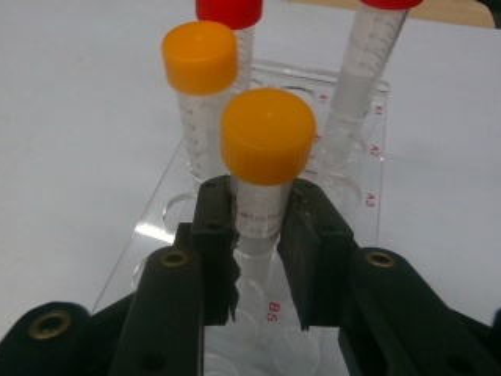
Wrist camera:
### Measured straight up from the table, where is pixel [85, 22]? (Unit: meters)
0.000

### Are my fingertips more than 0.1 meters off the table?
no

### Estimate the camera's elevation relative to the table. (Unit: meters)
0.171

